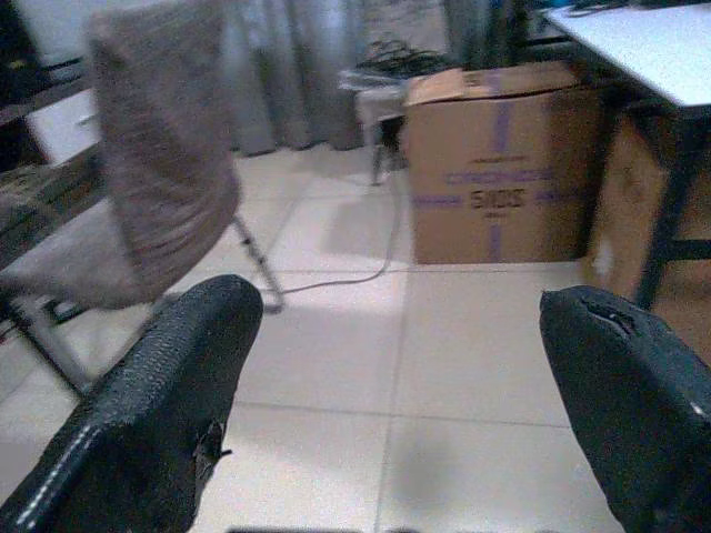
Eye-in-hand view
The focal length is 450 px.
Checking: how far is the surface at (141, 62) from my camera right now?
[A] 686mm
[B] 338mm
-> A
Checking: how far is the surface at (370, 472) from my camera right now?
[A] 1924mm
[B] 221mm
[C] 936mm
[D] 455mm
-> C
Checking: how far is the surface at (467, 494) from my camera right now?
[A] 875mm
[B] 389mm
[C] 583mm
-> A
Checking: how far is the surface at (116, 36) from my camera right now?
[A] 902mm
[B] 636mm
-> B
Checking: how far is the surface at (636, 323) from my camera right now?
[A] 52mm
[B] 78mm
[C] 117mm
-> B
Checking: how far is the surface at (212, 64) from my camera right now?
[A] 1782mm
[B] 866mm
[C] 3664mm
-> B
I want to know how far the surface at (112, 164) is from the camera.
[A] 737mm
[B] 1057mm
-> A
